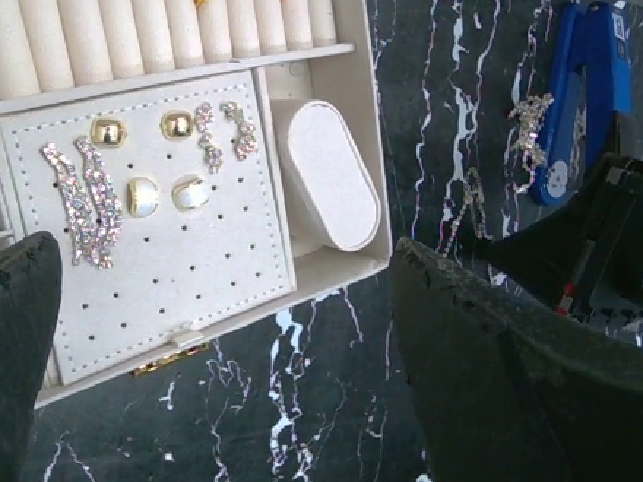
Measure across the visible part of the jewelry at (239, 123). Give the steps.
Physical span ≈ 2.1 cm
Edge pixels: (233, 102), (249, 152)
Span in pixels = √((249 − 233)² + (152 − 102)²) = 52 px
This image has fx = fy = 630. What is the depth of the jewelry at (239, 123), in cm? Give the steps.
Distance = focal length × physical span / span in pixels = 630 × 2.1 / 52 = 25.4 cm
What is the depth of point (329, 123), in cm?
26.6
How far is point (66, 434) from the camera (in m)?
0.311
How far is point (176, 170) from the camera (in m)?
0.242
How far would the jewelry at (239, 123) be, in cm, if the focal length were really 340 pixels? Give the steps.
Distance = focal length × physical span / span in pixels = 340 × 2.1 / 52 = 13.7 cm
